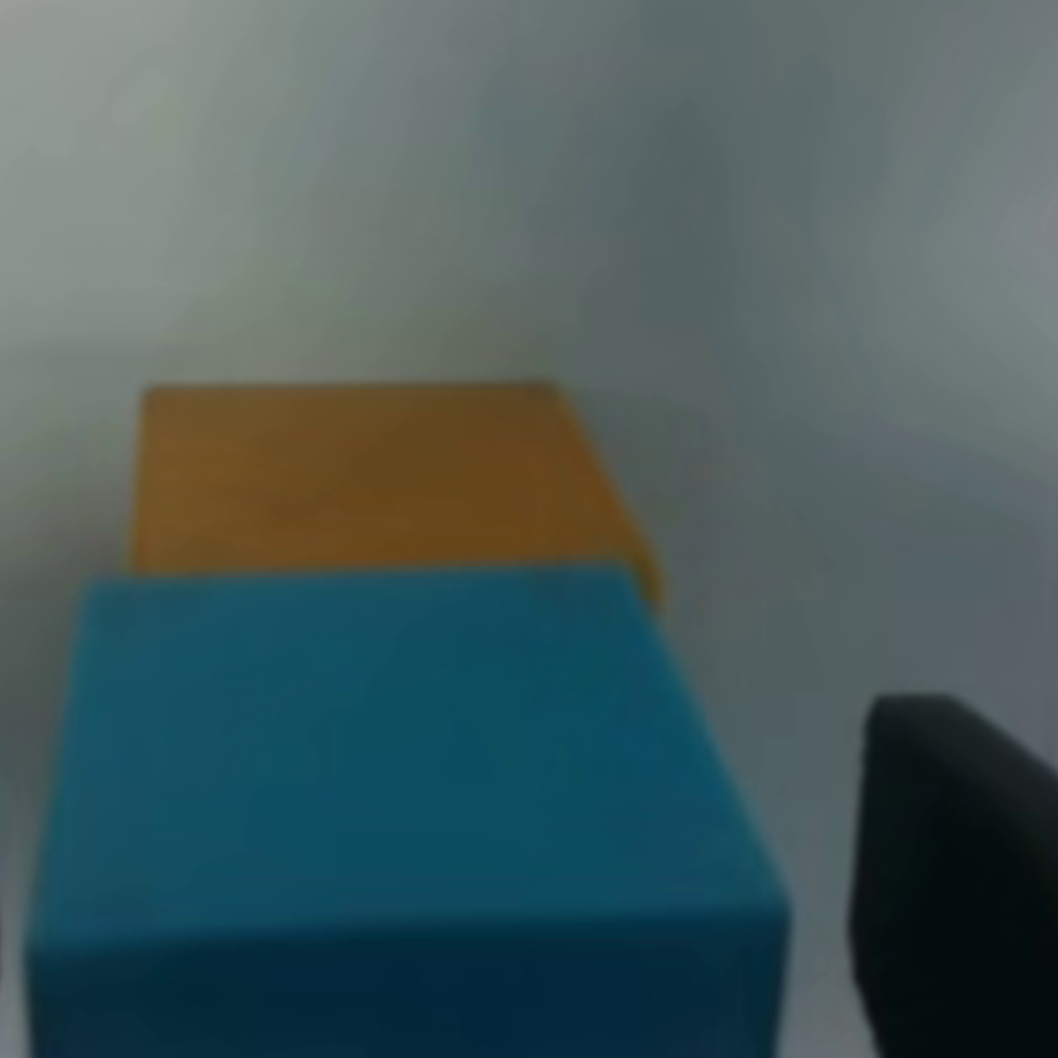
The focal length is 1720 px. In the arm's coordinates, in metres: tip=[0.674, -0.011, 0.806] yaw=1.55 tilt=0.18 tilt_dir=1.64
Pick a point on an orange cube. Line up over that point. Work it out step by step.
Orange cube: at (381, 473)
Spot straight below the gripper: (398, 825)
Offset right in the picture ≈ 0.008 m
Offset up in the picture ≈ 0.007 m
Picture right, in the arm's axes = (cos(yaw), sin(yaw)) = (cos(1.55), sin(1.55)) = (0.021, 1.000)
Picture up, in the arm's axes = (-sin(yaw), cos(yaw)) = (-1.000, 0.021)
Move = offset right × picture right + offset up × picture up = 0.008 × (0.021, 1.000) + 0.007 × (-1.000, 0.021) = (-0.007, 0.008) m
Goal = tip + move = (0.674, -0.011) + (-0.007, 0.008) = (0.667, -0.003) m
Distance to move = √((-0.007)² + 0.008²) = 0.011 m
Lined up before the move (within 0.02 m)? 0.011 < 0.02, so yes
